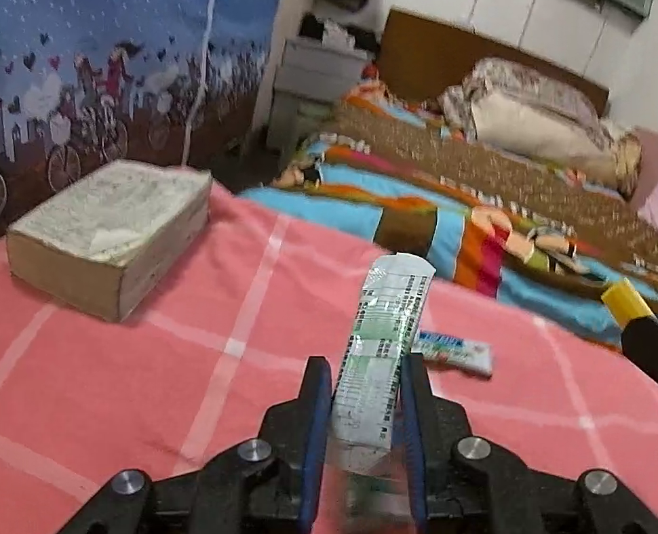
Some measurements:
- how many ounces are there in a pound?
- 16 ounces
- Estimate, in the real 3D scene, the distance from the small blue-and-white wrapper at pixel [454, 352] to the pink checked cloth at pixel [98, 432]. (Unit: cm) Reply in plain English.
- I'd say 18.6 cm.
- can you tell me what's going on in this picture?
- a black two-jaw gripper is holding a green and white wrapper over a pink checked cloth, with a bed and a colourful blanket behind it.
- Find the distance between the point at [217, 166] and the camera. (Unit: cm) Reply in plain English.
- The point at [217, 166] sits about 142.9 cm away.
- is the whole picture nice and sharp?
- no, it's a bit soft, and the area low down between the gripper jaws is blurry.
- Using depth, how far is the thick worn book at pixel [112, 236] from the green-and-white plastic wrapper at pixel [380, 351] in cm? Reply in plain English.
- 15.9 cm
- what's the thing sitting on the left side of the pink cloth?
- it looks like a thick, worn book.
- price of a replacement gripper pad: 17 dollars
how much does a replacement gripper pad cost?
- a replacement gripper pad costs 17 dollars.
